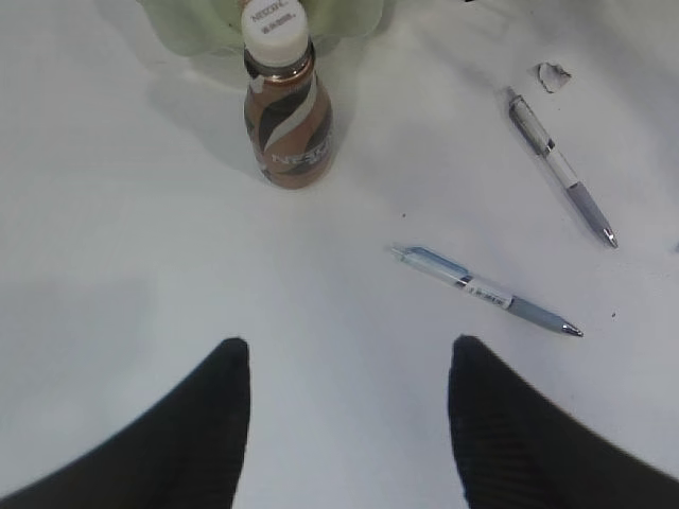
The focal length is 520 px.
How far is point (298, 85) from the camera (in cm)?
28.0
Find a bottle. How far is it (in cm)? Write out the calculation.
Location: (289, 110)
Opposite edges: (248, 95), (326, 93)
Span in the image = sqrt((326 - 248)**2 + (95 - 93)**2) = 78 px
Real span ~ 4.8 cm
Depth = focal length * real span / span in the image = 520 * 4.8 / 78 = 32.0 cm
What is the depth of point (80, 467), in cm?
7.1
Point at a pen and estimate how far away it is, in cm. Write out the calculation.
Location: (447, 270)
Opposite edges: (395, 246), (581, 335)
Span in the image = sqrt((581 - 395)**2 + (335 - 246)**2) = 206 px
Real span ~ 14.6 cm
Depth = focal length * real span / span in the image = 520 * 14.6 / 206 = 36.9 cm
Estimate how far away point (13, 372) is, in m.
0.363
